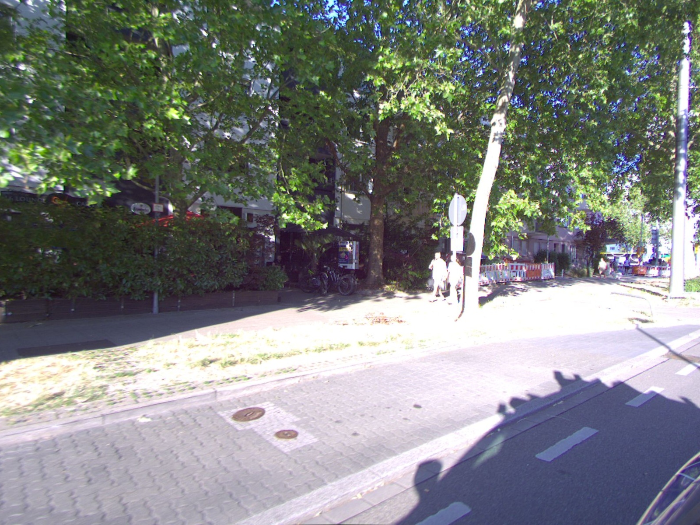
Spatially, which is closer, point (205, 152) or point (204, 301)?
point (205, 152)

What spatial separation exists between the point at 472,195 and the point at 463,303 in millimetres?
3057

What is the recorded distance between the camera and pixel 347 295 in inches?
614

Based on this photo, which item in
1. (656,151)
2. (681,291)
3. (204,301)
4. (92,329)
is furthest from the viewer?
(656,151)

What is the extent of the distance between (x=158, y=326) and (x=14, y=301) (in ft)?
9.71

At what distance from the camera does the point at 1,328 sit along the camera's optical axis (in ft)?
26.1

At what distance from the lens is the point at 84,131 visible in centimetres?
551

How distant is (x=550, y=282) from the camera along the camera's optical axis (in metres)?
24.6

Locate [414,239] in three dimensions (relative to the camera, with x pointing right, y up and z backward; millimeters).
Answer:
(2686, 939, -18292)

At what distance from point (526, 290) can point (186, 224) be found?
47.9ft

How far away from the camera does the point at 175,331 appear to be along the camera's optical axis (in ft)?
26.5

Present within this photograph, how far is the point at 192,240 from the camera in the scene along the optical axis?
10.5m

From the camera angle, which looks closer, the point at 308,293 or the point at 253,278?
the point at 253,278

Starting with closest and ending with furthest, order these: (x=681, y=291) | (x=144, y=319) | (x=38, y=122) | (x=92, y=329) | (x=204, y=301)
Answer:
(x=38, y=122)
(x=92, y=329)
(x=144, y=319)
(x=204, y=301)
(x=681, y=291)

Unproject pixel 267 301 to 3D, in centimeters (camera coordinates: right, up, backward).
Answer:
(-242, -108, -1260)

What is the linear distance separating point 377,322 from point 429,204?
27.4ft

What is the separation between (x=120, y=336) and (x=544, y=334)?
7.56 metres

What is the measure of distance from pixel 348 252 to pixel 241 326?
8.30m

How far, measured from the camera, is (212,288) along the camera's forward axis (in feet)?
36.7

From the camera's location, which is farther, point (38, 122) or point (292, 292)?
point (292, 292)

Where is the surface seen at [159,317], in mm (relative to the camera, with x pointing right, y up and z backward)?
(-4248, -1177, -9581)

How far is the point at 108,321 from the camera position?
29.2 feet

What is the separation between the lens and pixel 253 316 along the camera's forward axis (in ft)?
33.4
